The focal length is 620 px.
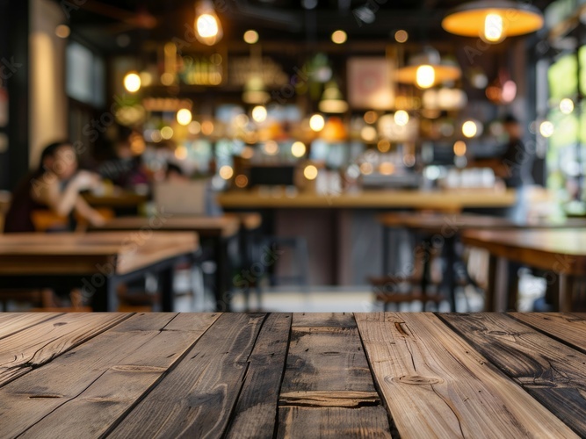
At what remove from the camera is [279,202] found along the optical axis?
580cm

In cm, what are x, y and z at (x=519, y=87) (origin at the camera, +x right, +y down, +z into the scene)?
(335, -196, 913)

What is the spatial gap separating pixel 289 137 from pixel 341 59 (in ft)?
5.12

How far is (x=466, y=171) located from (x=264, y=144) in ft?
9.22

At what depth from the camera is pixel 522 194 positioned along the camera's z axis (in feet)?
19.3

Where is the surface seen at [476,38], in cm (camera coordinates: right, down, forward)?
(240, -237, 808)

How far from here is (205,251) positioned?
14.0 ft

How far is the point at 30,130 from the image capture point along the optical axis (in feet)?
25.8

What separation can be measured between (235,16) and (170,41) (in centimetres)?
90

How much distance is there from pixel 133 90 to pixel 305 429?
688 centimetres

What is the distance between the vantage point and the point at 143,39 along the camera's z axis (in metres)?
8.35

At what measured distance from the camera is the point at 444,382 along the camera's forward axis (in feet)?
2.13

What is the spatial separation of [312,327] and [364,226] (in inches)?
205

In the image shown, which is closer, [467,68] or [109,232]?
[109,232]

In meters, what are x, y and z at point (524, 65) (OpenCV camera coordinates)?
(3.51, -2.33, 9.32)

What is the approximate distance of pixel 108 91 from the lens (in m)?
10.5

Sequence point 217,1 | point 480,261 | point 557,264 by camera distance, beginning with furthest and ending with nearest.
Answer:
1. point 217,1
2. point 480,261
3. point 557,264

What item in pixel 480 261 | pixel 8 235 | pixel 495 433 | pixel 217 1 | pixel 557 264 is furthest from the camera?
pixel 217 1

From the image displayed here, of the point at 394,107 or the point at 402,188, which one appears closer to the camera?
the point at 402,188

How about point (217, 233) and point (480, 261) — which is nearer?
point (217, 233)

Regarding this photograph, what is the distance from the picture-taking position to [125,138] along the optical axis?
9.90 metres

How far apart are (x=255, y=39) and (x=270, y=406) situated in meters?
8.56

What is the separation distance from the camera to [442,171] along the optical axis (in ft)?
27.5
